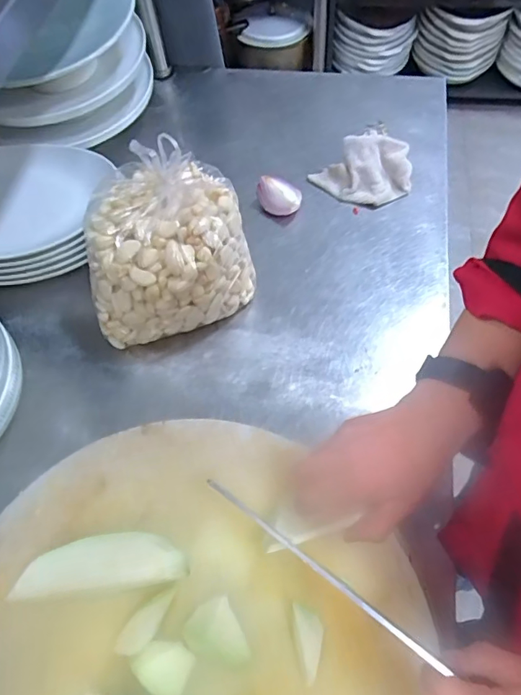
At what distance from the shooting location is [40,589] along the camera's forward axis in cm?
39.9

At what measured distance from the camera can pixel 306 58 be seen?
6.538 ft

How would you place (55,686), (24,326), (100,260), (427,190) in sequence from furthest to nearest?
(427,190) → (24,326) → (100,260) → (55,686)

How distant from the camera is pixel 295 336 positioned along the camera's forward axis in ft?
2.117

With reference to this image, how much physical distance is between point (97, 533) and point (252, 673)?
0.581 ft

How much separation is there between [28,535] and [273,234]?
50.3 centimetres

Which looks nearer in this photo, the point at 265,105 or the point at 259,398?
the point at 259,398

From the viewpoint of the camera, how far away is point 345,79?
0.903 metres

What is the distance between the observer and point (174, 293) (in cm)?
56.8

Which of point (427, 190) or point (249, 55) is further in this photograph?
point (249, 55)

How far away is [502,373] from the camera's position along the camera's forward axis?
367 mm

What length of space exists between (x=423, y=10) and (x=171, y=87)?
57.43 inches

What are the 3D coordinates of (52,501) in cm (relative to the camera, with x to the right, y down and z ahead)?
(-19.8, 14.6, 47.3)

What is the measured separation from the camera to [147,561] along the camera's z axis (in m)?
0.414

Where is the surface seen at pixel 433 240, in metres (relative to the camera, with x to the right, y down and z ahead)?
(0.248, -0.153, 0.709)

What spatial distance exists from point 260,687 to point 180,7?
1022 mm

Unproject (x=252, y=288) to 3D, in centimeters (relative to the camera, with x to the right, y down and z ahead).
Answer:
(-1.1, -8.1, 67.4)

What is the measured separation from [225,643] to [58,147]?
68.2 centimetres

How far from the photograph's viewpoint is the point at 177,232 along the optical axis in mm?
573

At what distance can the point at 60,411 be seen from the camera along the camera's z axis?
2.151 feet

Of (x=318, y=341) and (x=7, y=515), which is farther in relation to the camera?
(x=318, y=341)

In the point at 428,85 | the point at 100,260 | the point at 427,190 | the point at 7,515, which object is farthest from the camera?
the point at 428,85

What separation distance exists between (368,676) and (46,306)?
22.82 inches
